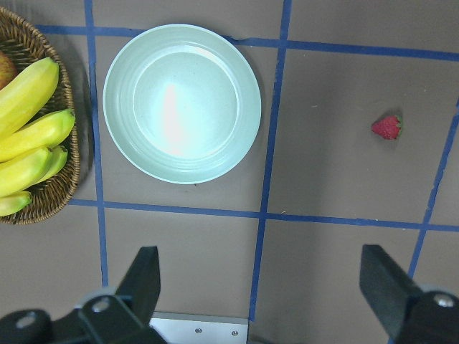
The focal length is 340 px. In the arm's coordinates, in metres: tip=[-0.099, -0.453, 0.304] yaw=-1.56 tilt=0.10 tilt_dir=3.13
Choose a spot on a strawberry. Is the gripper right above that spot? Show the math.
Strawberry: pixel (388, 127)
Where the gripper would land: (249, 133)
Error right in the picture ≈ 0.173 m
Error up in the picture ≈ 0.007 m
Picture right, in the arm's axes = (cos(yaw), sin(yaw)) = (cos(-1.56), sin(-1.56)) = (0.011, -1.000)
Picture up, in the arm's axes = (-sin(yaw), cos(yaw)) = (1.000, 0.011)
Move = error right · picture right + error up · picture up = 0.173 · (0.011, -1.000) + 0.007 · (1.000, 0.011) = (0.009, -0.173) m
Goal = tip + move = (-0.099, -0.453) + (0.009, -0.173) = (-0.090, -0.626) m
Length of the move = √(0.009² + (-0.173)²) = 0.173 m
Lined up (within 0.02 m)? 0.173 ≥ 0.02, so no
